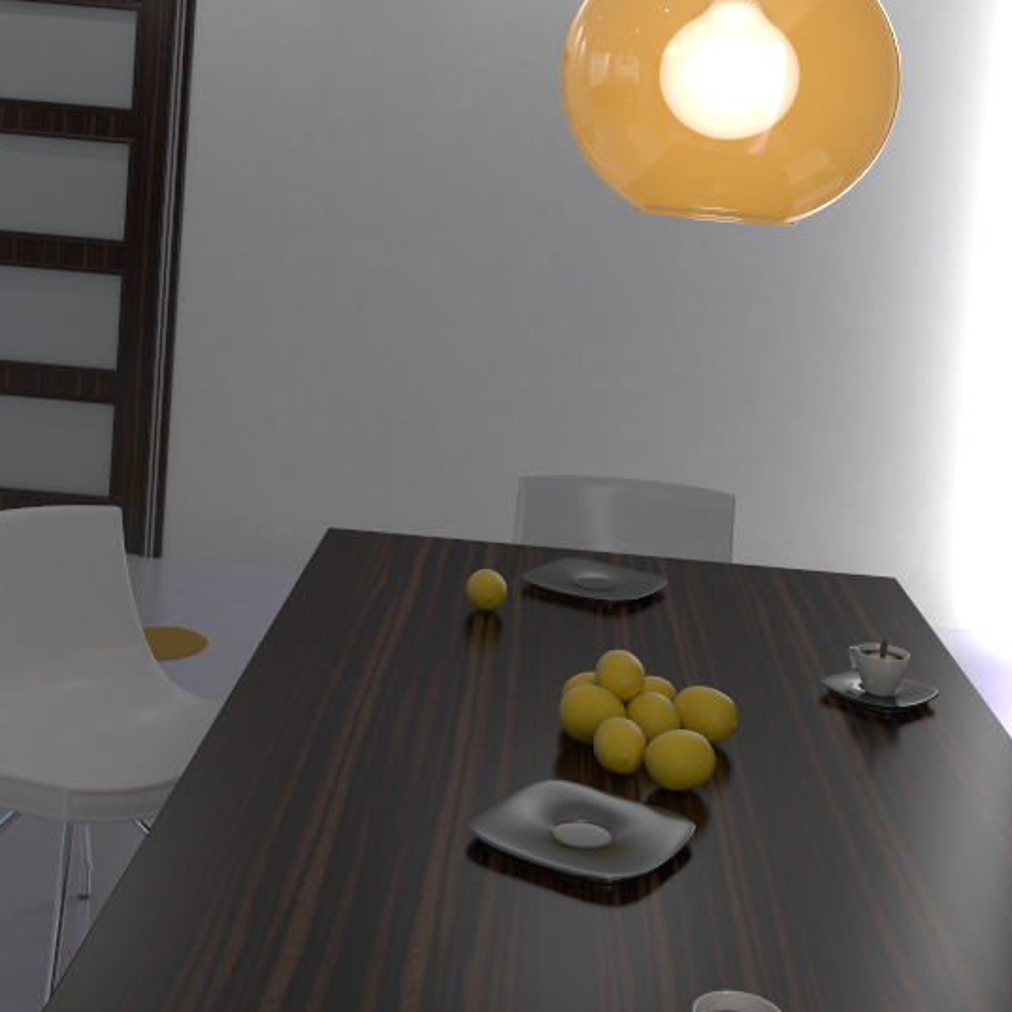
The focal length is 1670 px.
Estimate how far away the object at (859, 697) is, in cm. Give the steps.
Edges: (821, 681), (936, 698)
Real span ≈ 17.7 cm
Apparent span = sqrt((936 - 821)^2 + (698 - 681)^2) = 116 px
Depth = focal length * real span / apparent span = 1670 * 17.7 / 116 = 254.8 cm
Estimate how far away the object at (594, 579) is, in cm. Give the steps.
Edges: (533, 568), (657, 592)
Real span ≈ 23.0 cm
Apparent span = sqrt((657 - 533)^2 + (592 - 568)^2) = 126 px
Depth = focal length * real span / apparent span = 1670 * 23.0 / 126 = 304.8 cm
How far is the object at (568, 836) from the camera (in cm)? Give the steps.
Edges: (491, 806), (669, 859)
Real span ≈ 21.8 cm
Apparent span = sqrt((669 - 491)^2 + (859 - 806)^2) = 186 px
Depth = focal length * real span / apparent span = 1670 * 21.8 / 186 = 195.7 cm
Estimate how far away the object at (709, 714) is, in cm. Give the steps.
Edges: (677, 712), (737, 712)
Real span ≈ 8.2 cm
Apparent span = 737 - 677 = 60 px
Depth = focal length * real span / apparent span = 1670 * 8.2 / 60 = 228.2 cm
